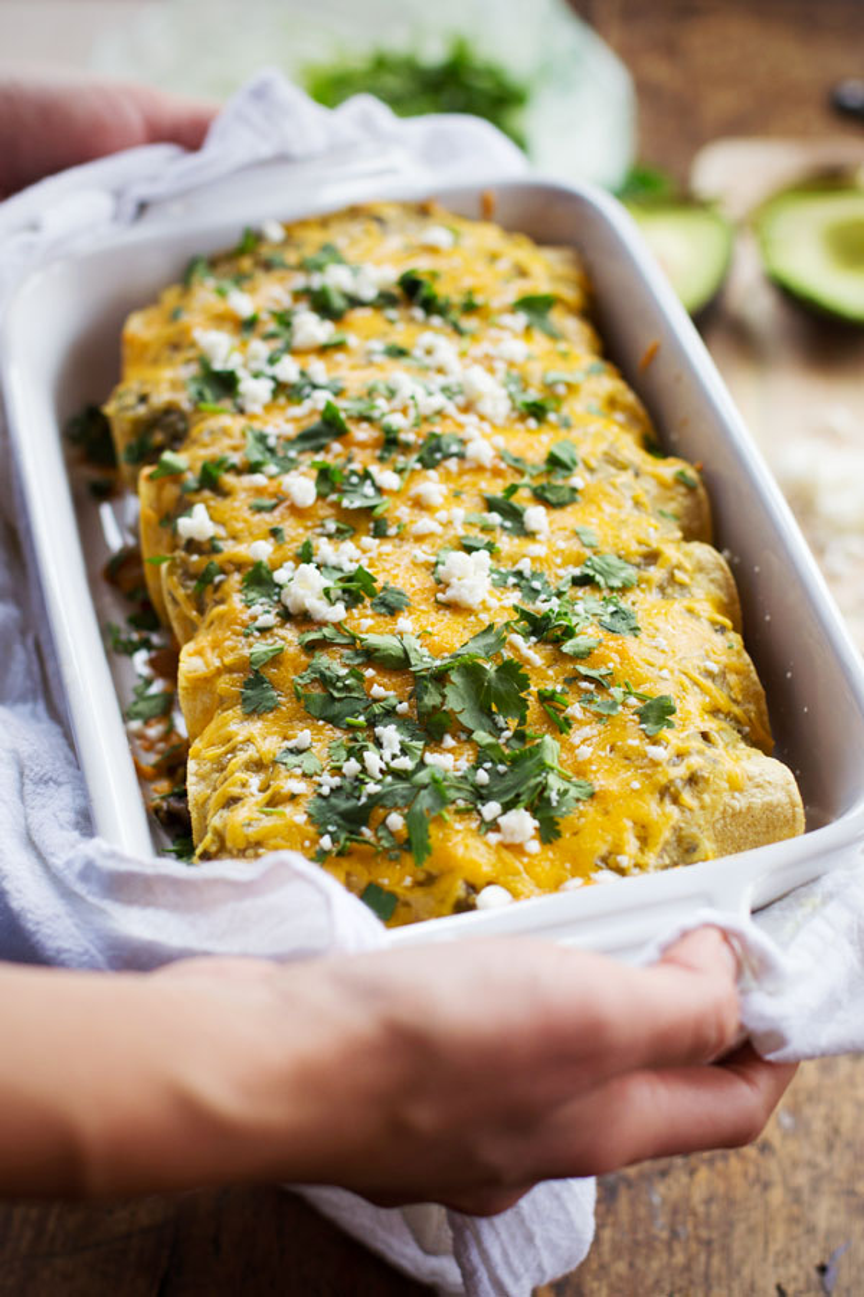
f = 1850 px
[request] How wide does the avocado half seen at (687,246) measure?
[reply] 60 millimetres
